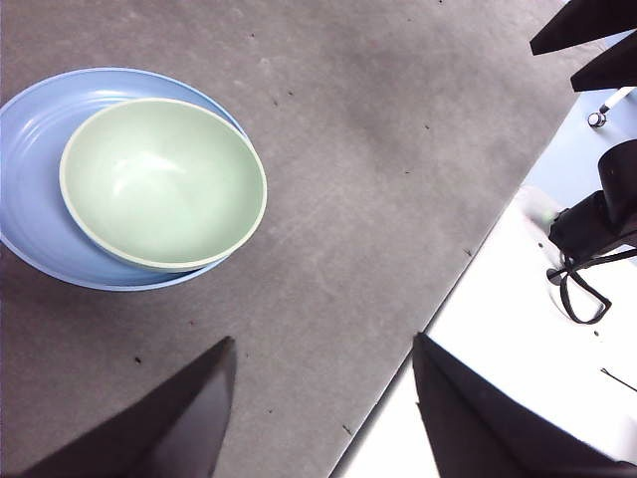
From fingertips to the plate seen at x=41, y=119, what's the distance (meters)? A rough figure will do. 0.31
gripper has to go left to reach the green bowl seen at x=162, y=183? yes
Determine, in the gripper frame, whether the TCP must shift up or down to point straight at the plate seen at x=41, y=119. up
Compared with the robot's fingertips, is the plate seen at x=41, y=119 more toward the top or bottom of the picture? top
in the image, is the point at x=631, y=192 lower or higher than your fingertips higher
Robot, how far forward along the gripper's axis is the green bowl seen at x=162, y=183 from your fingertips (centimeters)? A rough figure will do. 26
